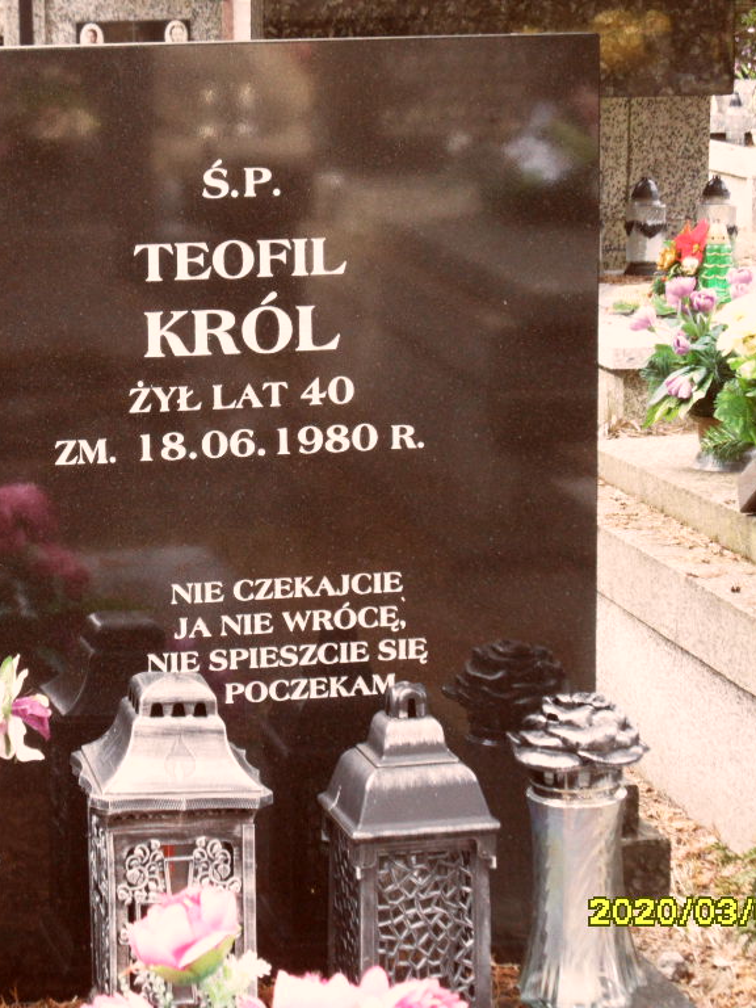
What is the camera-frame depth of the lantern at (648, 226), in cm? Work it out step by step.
Edge pixels: (645, 176), (645, 276)
Real size across the line of sight: about 21.5 cm
Size in pixels = 276 - 176 = 100 px
Focal length: about 3110 px
Depth = focal length * real size / size in pixels = 3110 * 21.5 / 100 = 668.6 cm
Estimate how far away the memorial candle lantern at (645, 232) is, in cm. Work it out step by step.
Edge pixels: (645, 177), (645, 276)
Real size across the line of sight: about 21.4 cm
Size in pixels = 276 - 177 = 99 px
Depth = focal length * real size / size in pixels = 3110 * 21.4 / 99 = 672.3 cm
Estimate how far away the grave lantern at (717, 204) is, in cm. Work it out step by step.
Edge pixels: (712, 174), (733, 243)
Real size across the line of sight: about 14.6 cm
Size in pixels = sqrt((733 - 712)^2 + (243 - 174)^2) = 72 px
Depth = focal length * real size / size in pixels = 3110 * 14.6 / 72 = 630.6 cm
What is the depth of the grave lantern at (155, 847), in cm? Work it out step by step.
Edge pixels: (194, 673), (103, 991)
Real size across the line of sight: about 24.8 cm
Size in pixels = sqrt((194 - 103)^2 + (991 - 673)^2) = 331 px
Depth = focal length * real size / size in pixels = 3110 * 24.8 / 331 = 233.0 cm
